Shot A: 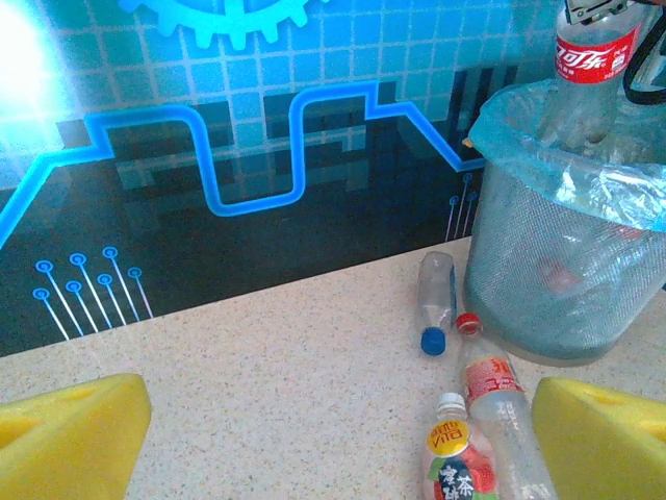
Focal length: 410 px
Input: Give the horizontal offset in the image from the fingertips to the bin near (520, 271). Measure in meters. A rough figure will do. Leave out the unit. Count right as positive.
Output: 0.21
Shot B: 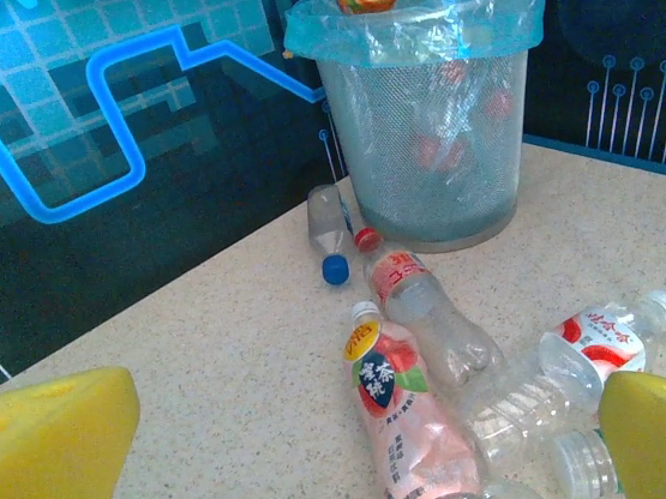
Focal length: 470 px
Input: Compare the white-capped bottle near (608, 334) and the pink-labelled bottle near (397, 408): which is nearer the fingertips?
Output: pink-labelled bottle
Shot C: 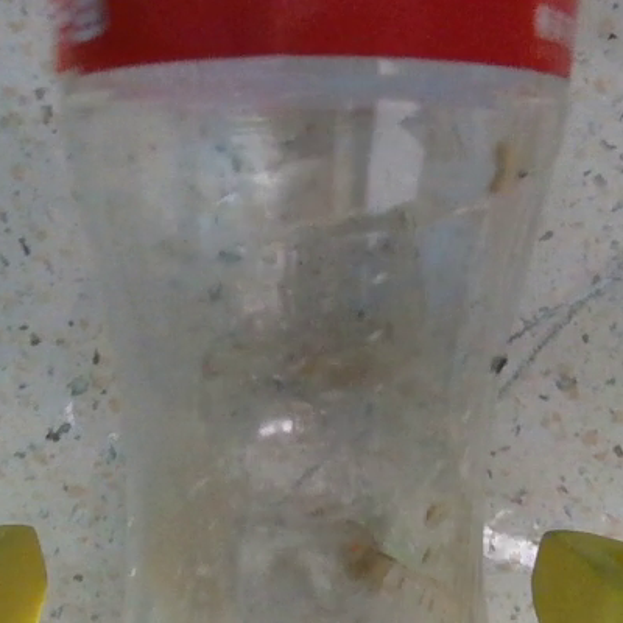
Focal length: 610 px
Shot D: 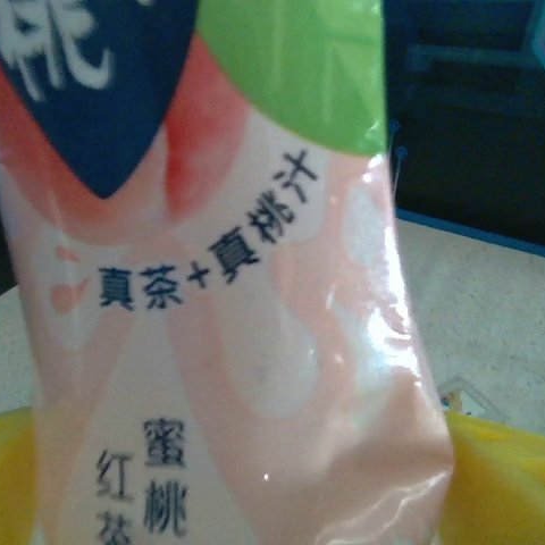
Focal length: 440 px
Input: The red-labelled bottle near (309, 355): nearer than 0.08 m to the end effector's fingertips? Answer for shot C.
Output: Yes.
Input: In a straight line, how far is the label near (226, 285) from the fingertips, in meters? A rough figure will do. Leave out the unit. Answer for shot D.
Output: 0.04
